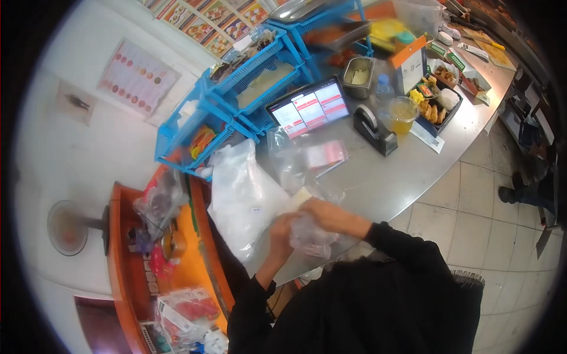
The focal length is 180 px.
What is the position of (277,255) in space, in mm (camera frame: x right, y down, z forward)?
(-32, 154, 372)

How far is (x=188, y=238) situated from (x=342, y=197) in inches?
33.33

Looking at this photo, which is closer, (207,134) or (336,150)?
(336,150)

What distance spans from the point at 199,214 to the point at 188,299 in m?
0.445

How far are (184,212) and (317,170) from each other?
797 mm

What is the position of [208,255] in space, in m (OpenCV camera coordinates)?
(-0.406, 0.345, 0.757)

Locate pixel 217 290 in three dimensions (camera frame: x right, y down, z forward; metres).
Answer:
(-0.343, 0.489, 0.675)

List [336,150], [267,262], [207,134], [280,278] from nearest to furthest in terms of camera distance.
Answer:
[267,262] < [280,278] < [336,150] < [207,134]

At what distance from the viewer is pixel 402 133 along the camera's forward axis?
49.5cm

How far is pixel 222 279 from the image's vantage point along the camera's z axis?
2.407 feet

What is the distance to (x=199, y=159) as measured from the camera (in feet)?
2.085

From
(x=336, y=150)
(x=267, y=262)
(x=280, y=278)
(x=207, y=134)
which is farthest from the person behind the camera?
(x=207, y=134)

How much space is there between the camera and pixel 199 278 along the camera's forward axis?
80.0cm

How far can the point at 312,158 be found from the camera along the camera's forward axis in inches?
23.15

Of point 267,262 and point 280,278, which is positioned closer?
point 267,262

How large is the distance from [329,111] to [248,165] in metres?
0.352

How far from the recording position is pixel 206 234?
2.722ft

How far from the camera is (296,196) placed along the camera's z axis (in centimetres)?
47.4

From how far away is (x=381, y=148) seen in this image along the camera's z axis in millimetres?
496

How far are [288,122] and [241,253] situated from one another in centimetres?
50.6

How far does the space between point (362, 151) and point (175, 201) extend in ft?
2.896

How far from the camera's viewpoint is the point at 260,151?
0.718m
